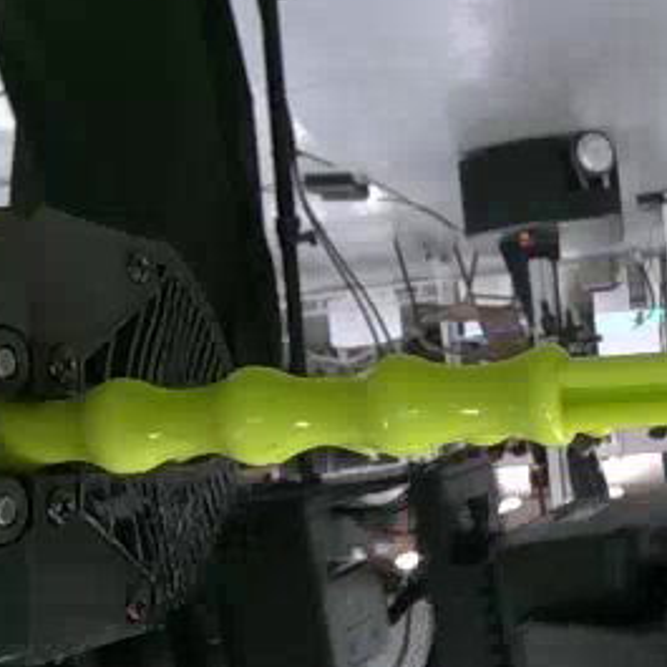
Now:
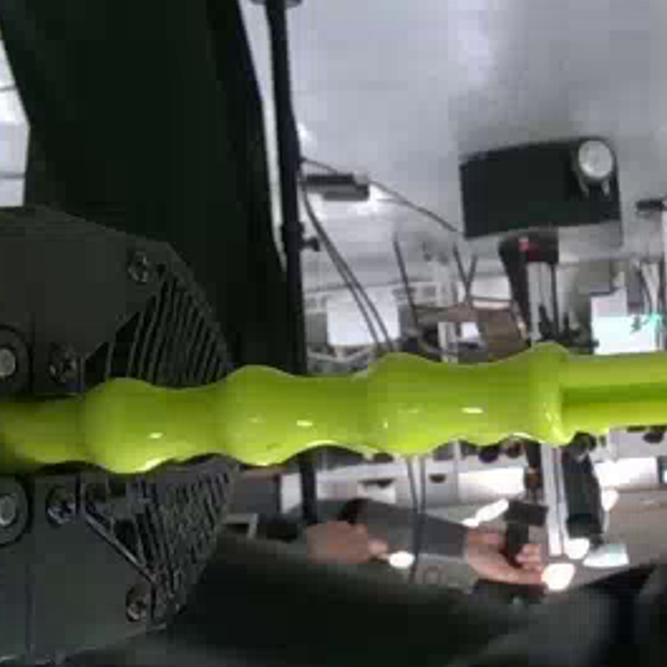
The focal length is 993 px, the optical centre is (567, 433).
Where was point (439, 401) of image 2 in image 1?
moved
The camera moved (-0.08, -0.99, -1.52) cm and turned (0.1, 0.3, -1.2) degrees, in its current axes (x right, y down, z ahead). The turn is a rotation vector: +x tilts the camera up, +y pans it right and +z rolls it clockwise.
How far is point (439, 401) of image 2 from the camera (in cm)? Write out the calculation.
Match in image 1: it moved, so can't triangulate
Estimated depth ≈ 14.4 cm
